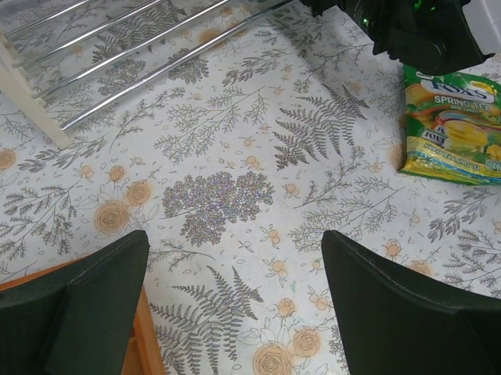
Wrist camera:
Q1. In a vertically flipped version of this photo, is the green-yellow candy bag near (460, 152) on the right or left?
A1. right

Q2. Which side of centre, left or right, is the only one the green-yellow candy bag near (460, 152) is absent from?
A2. left

